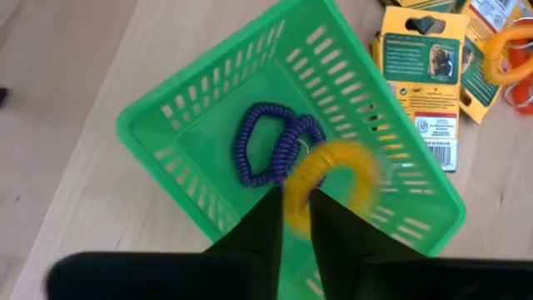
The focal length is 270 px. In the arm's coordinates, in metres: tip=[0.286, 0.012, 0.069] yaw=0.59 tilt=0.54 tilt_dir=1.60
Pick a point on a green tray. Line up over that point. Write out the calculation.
Green tray: pixel (191, 121)
Spot straight below the gripper: (249, 193)
Error right in the picture ≈ -0.039 m
Error up in the picture ≈ 0.046 m
Picture right, in the arm's axes = (cos(yaw), sin(yaw)) = (cos(0.59), sin(0.59)) = (0.831, 0.556)
Picture up, in the arm's axes = (-sin(yaw), cos(yaw)) = (-0.556, 0.831)
Move = error right · picture right + error up · picture up = -0.039 · (0.831, 0.556) + 0.046 · (-0.556, 0.831) = (-0.058, 0.017) m
Target = tip + move = (0.286, 0.012) + (-0.058, 0.017) = (0.228, 0.029) m
Length of the move = √((-0.058)² + 0.017²) = 0.060 m
Lined up to begin with (within 0.02 m)? 0.060 ≥ 0.02, so no
